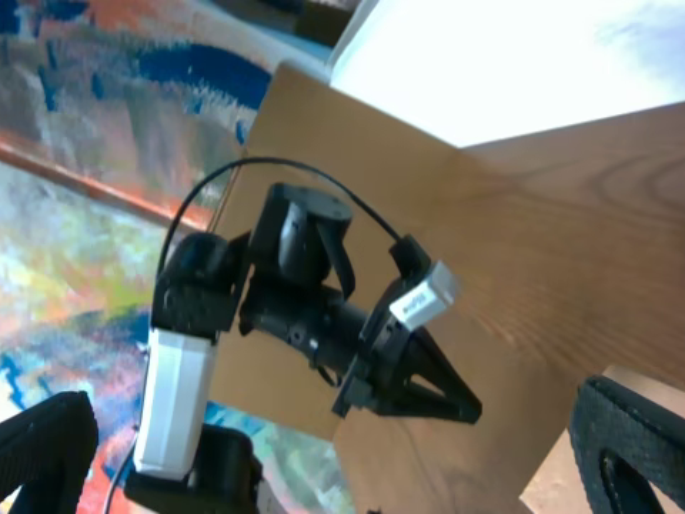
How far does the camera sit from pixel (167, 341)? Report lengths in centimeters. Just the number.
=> 37.4
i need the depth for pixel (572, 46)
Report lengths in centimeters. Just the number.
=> 54.5
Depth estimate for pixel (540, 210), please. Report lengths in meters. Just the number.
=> 0.748
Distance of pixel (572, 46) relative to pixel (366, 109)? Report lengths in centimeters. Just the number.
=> 60.6
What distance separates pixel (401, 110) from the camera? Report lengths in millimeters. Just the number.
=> 1044
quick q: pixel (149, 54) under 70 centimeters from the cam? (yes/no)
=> No
